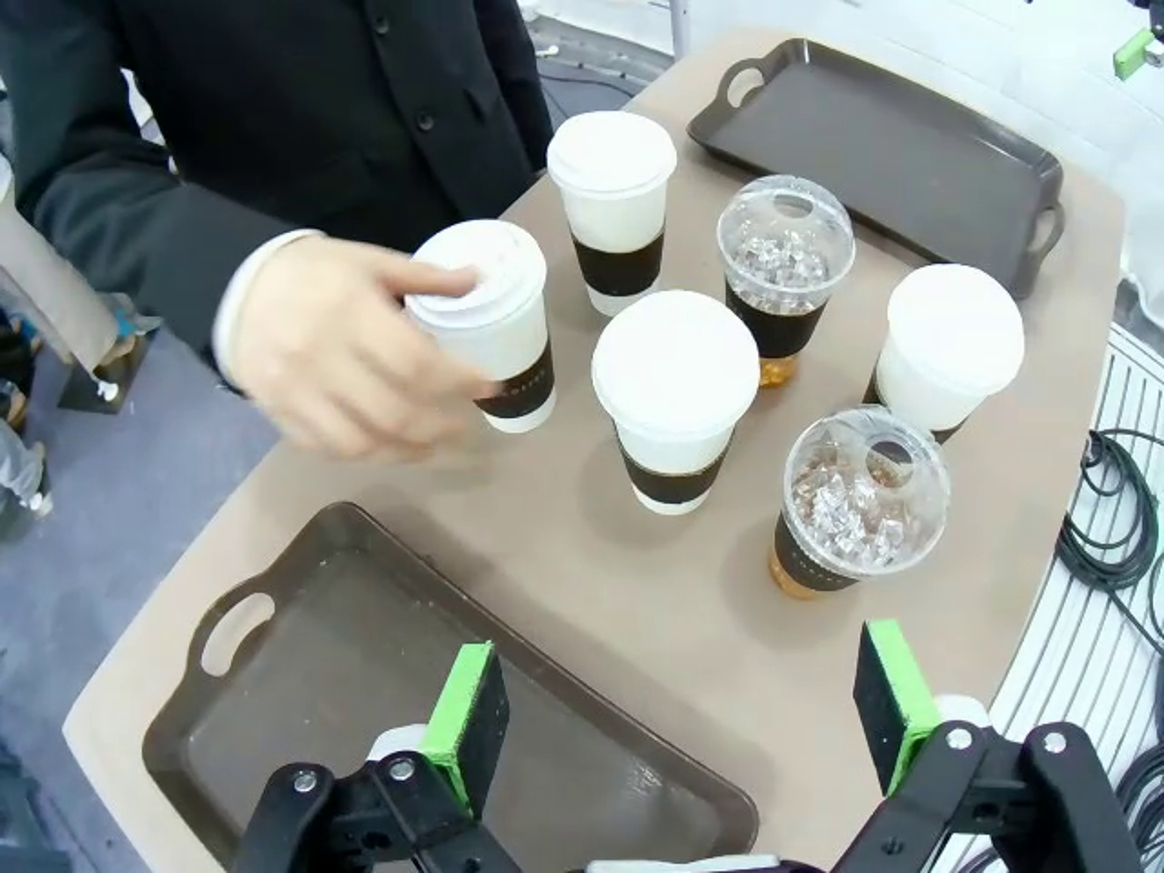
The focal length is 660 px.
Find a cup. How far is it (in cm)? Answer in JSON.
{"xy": [677, 364], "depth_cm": 34.1}
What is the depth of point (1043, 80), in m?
1.19
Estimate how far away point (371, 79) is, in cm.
50.6
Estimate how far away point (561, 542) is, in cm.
48.0
